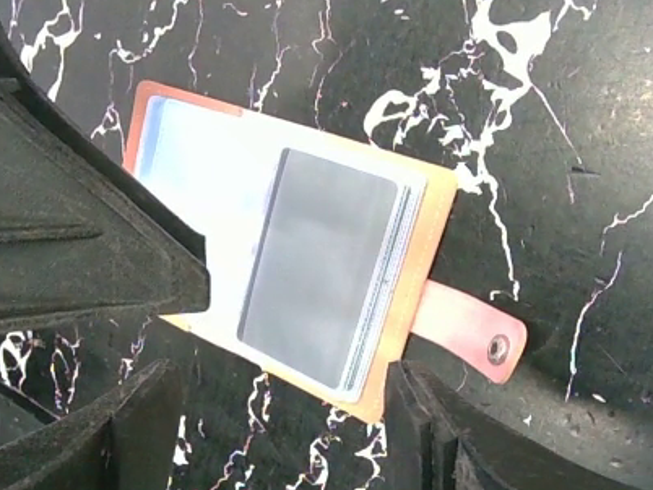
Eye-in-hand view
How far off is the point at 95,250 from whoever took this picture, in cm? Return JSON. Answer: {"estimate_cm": 17}
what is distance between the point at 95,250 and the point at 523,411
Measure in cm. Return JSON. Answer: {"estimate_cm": 16}
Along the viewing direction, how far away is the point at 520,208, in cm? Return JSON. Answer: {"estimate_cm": 22}
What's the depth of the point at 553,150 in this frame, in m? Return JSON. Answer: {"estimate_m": 0.22}
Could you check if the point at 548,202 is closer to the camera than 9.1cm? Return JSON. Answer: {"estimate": false}
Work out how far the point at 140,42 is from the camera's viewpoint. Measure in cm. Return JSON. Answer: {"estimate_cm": 31}
